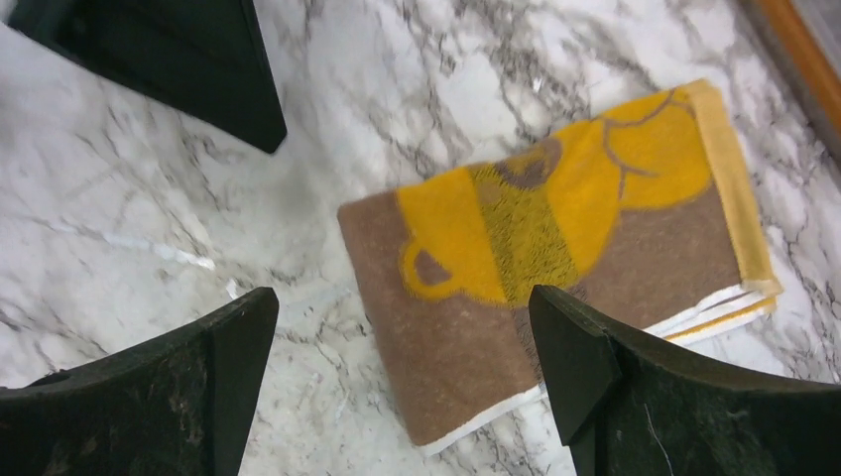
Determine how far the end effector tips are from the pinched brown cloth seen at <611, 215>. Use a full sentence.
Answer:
The gap from the gripper tips to the pinched brown cloth seen at <611, 215> is around 161 millimeters.
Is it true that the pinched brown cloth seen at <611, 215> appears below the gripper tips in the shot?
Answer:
No.
